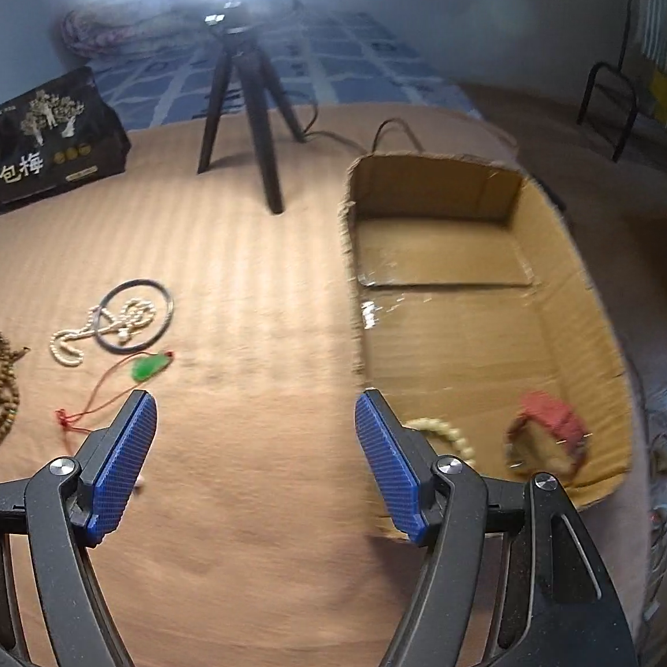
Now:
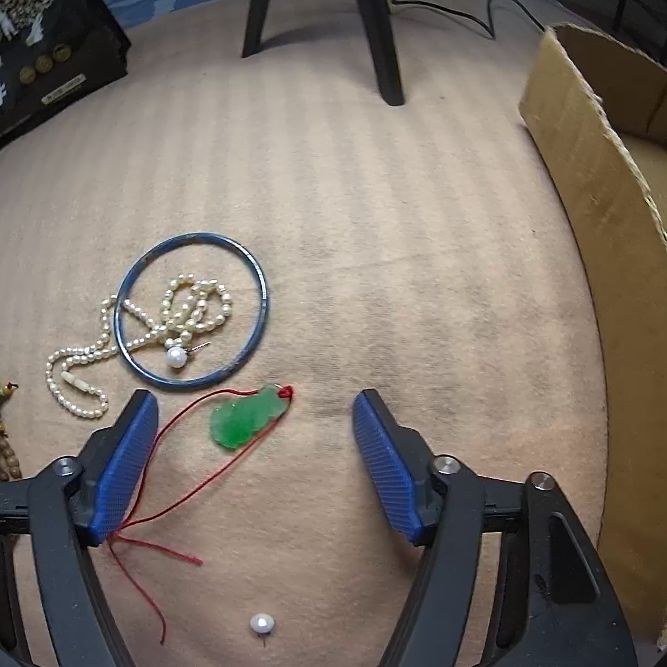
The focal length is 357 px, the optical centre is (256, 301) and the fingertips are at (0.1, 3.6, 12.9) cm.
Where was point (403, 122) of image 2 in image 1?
[272, 226]
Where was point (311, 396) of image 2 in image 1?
[181, 358]
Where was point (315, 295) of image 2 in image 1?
[193, 312]
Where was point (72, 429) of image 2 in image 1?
[60, 371]
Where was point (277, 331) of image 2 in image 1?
[172, 328]
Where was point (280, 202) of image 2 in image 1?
[189, 267]
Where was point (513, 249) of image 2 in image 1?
[307, 296]
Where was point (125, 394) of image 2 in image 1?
[93, 354]
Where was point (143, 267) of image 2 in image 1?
[114, 293]
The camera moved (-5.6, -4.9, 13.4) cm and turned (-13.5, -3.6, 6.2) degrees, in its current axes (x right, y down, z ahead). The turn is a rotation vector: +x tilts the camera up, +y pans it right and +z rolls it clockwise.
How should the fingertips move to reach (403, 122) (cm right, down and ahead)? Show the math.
In image 1: (272, 226)
Lens distortion: too large to triangulate
Estimated depth: about 15.9 cm
Right of the camera: about 7.8 cm
Down from the camera: about -9.4 cm
Offset = (right, down, depth) - fingertips = (7.8, -9.4, 15.9) - (0.1, 3.6, 12.9) = (7.7, -13.0, 3.0) cm
Between the fingers? no
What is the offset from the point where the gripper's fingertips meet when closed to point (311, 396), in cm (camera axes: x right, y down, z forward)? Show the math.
In image 1: (181, 358)
Lens distortion: small
With the camera's turn undone = (181, 358) rotated by (13.5, 3.6, -6.2) degrees = (207, 280)
Parallax in y = 280 - 396 = -116 px
Pixels from centre = 280 - 301 = -21 px
Depth = (focal length * move down - pixels from centre * move ahead) / parallax = (357 * (-4.9) - (-21) * 13.4) / (-116) = (-1749.3 - (-281.4)) / (-116) = -1467.9 / (-116) = 12.7 cm
Right of the camera = (x - centre x) * depth / focal length = (311 - 256) * 12.7 / 357 = 2.0 cm
Down from the camera = (y - centre y) * depth / focal length = (396 - 301) * 12.7 / 357 = 3.4 cm
Offset = (right, down, depth) - fingertips = (2.0, 3.4, 12.7) - (0.1, 3.6, 12.9) = (1.9, -0.2, -0.2) cm
Between the fingers? yes
